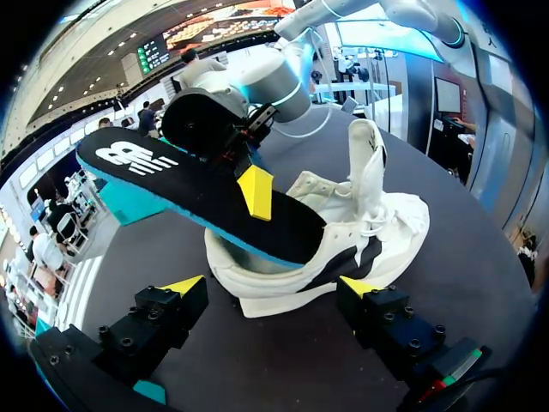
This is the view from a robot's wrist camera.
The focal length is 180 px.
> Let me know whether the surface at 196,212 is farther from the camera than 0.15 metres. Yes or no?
no
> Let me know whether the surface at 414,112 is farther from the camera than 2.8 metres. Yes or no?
no
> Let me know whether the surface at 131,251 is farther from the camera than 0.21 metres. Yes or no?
yes
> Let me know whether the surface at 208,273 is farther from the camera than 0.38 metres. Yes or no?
no
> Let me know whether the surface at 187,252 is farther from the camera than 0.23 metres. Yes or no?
yes
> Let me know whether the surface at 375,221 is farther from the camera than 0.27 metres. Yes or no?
no
